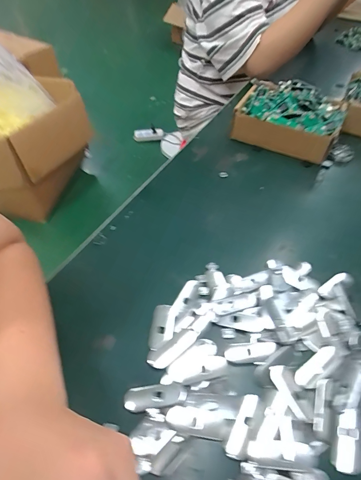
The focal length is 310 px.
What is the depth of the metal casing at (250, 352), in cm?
30.3
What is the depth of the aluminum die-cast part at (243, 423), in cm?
26.2
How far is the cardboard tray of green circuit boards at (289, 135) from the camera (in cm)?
53.7
